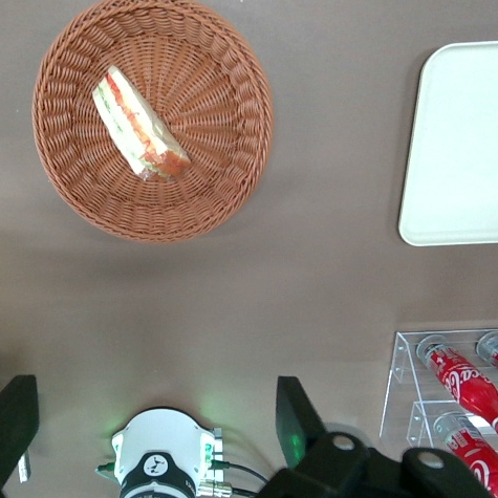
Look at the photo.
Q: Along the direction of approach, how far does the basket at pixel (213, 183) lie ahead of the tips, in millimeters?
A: 412 millimeters
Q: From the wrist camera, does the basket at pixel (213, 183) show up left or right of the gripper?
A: right
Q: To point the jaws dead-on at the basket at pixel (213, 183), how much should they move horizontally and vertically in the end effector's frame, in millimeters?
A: right: 46 millimeters; up: 78 millimeters
